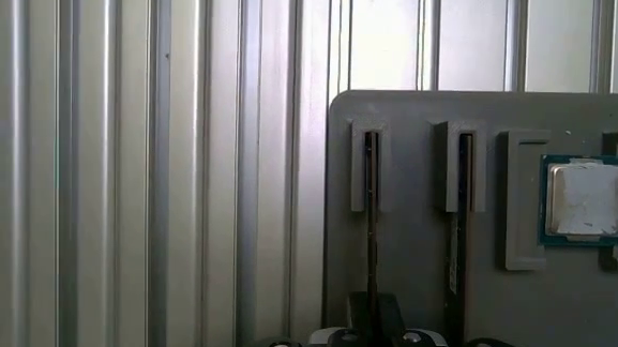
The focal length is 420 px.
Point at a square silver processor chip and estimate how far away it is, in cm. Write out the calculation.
Position in the image: (584, 209)
Opposite edges: (583, 240), (587, 160)
Apparent size = sqrt((587 - 583)^2 + (240 - 160)^2) = 80 px
True size: about 3.3 cm
Distance from the camera = focal length * true size / apparent size = 420 * 3.3 / 80 = 17.3 cm
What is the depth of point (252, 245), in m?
0.188
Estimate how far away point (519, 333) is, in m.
0.185
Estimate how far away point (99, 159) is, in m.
0.185
